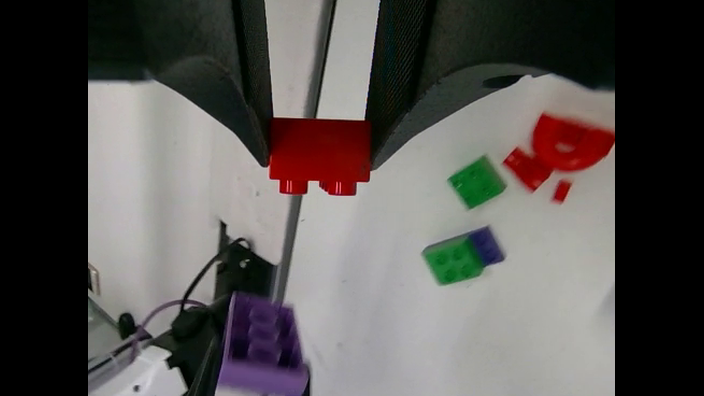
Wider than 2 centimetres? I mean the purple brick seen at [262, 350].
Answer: yes
